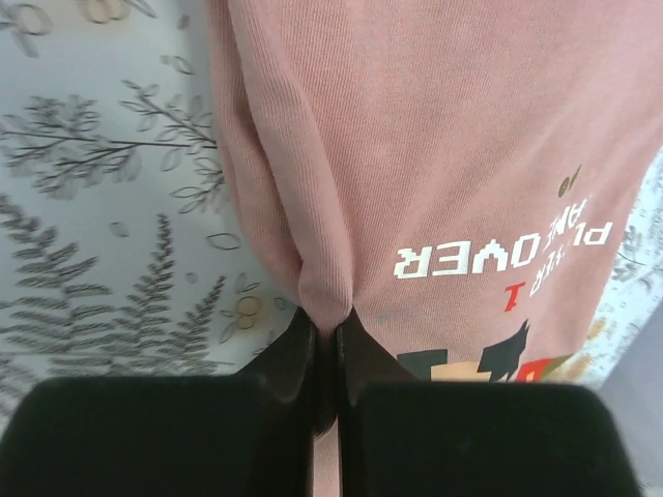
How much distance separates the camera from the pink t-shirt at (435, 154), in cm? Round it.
14

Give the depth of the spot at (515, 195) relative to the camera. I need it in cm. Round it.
17

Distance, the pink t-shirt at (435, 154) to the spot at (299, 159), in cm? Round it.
6

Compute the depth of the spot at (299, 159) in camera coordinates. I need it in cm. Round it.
11

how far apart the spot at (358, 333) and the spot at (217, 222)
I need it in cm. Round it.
5

